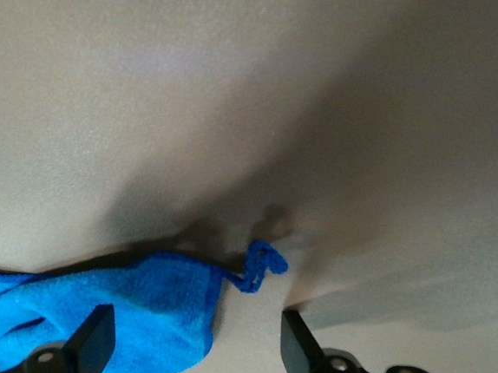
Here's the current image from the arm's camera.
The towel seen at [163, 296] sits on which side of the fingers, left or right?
That's left.
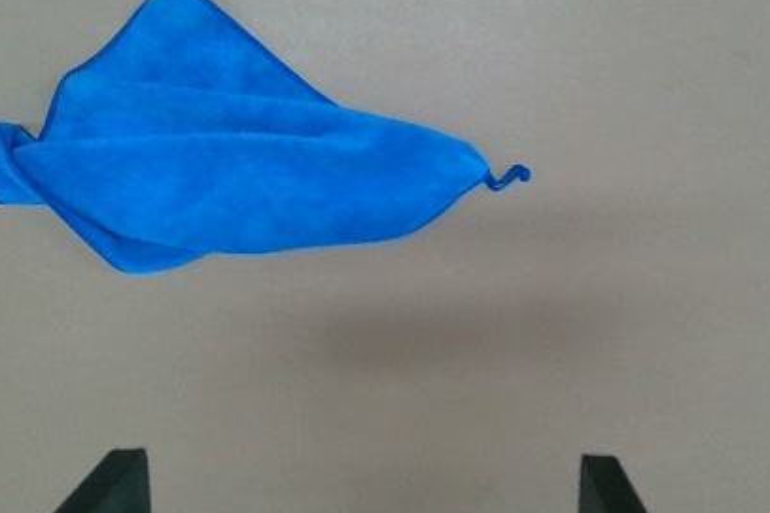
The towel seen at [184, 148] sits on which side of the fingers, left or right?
That's left.
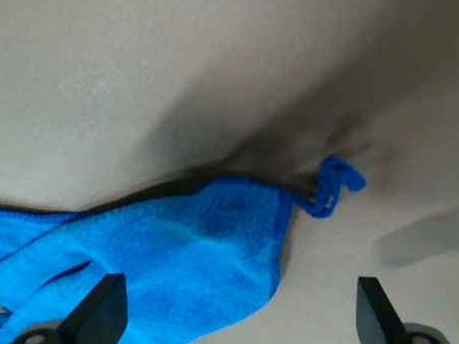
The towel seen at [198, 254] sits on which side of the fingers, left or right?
That's left.
